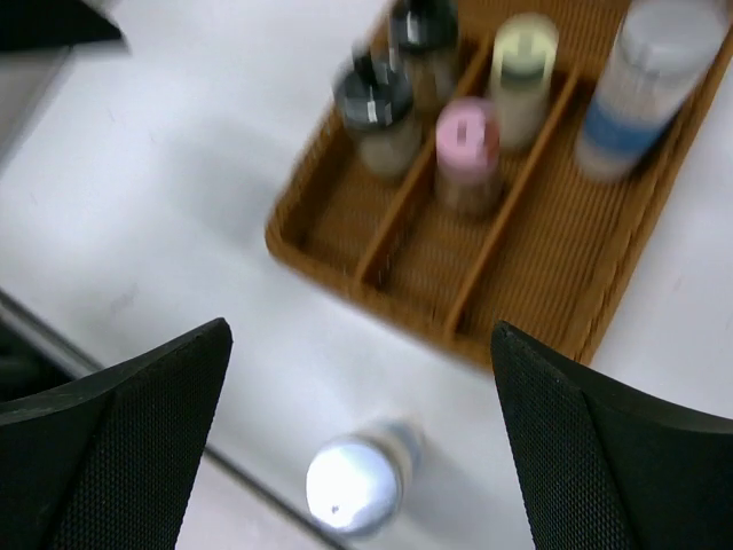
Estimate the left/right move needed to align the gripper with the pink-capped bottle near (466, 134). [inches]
2.8 inches to the right

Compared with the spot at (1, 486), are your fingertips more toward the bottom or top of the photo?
top

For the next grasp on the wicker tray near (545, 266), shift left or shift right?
right

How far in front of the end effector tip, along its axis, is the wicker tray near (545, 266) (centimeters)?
about 18.4 centimeters

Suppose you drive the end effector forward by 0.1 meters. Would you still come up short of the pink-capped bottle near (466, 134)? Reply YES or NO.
YES

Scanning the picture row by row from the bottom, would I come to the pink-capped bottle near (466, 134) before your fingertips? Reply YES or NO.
NO

